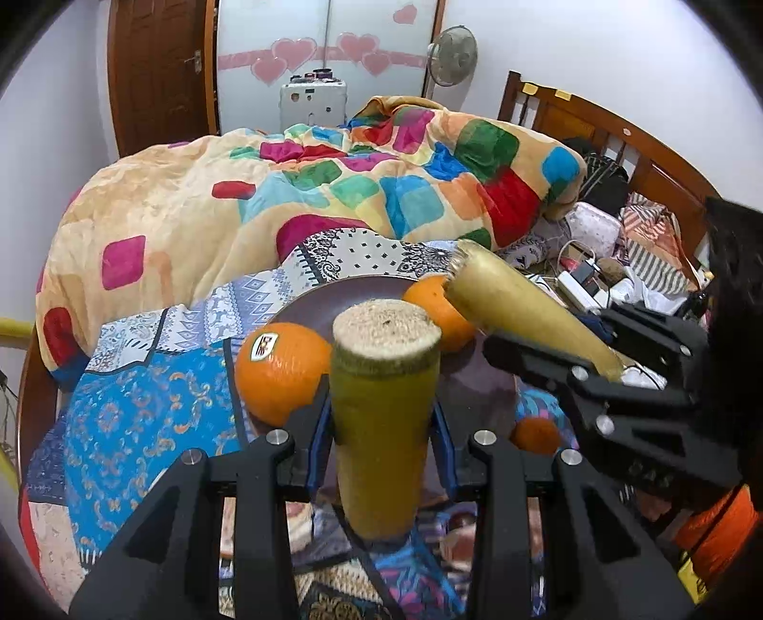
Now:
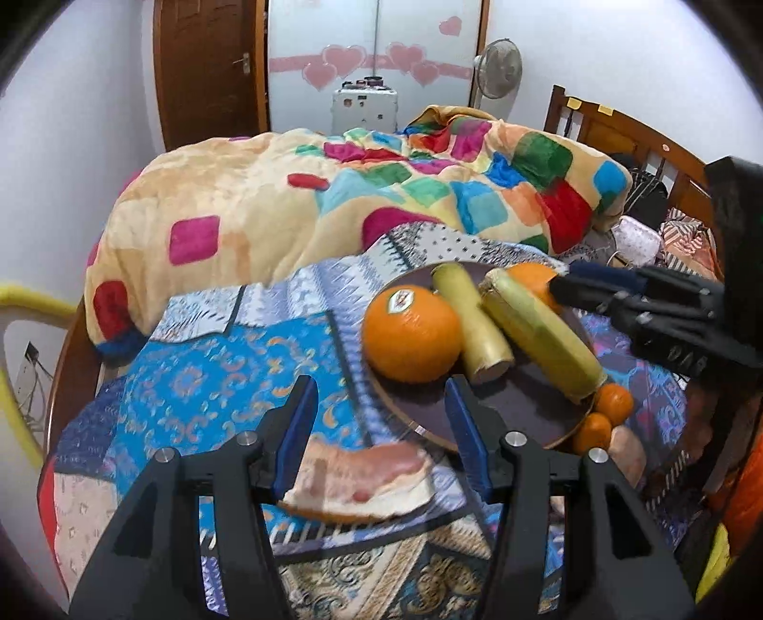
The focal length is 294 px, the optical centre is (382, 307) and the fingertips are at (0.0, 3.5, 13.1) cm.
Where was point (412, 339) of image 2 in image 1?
[274, 386]
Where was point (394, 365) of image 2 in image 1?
[262, 410]
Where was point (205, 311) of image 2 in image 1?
[130, 339]
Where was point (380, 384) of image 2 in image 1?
[255, 426]
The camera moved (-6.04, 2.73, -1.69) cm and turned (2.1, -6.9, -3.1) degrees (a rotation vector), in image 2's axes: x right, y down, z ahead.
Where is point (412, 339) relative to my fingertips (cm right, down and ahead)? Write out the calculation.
Same point in image 1: (274, 386)
Lens distortion: too large to triangulate
Depth by eye ~ 16.7 cm
Right of the camera = (x - centre x) * depth / focal length = (412 - 382) * 16.7 / 294 = 1.7 cm
Down from the camera = (y - centre y) * depth / focal length = (339 - 307) * 16.7 / 294 = 1.8 cm
From the fingertips = (right, down, depth) - fingertips = (1.7, 1.8, 16.7) - (0.0, 3.5, 13.1) = (1.7, -1.7, 3.6) cm
Is that point where the fingertips would close? no
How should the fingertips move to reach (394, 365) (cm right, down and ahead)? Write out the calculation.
Same point in image 1: (262, 410)
Lens distortion: too large to triangulate
Depth by eye ~ 17.2 cm
Right of the camera = (x - centre x) * depth / focal length = (394 - 382) * 17.2 / 294 = 0.7 cm
Down from the camera = (y - centre y) * depth / focal length = (365 - 307) * 17.2 / 294 = 3.4 cm
From the fingertips = (right, down, depth) - fingertips = (0.7, 3.4, 17.2) - (0.0, 3.5, 13.1) = (0.7, -0.1, 4.1) cm
Is that point where the fingertips would close? no
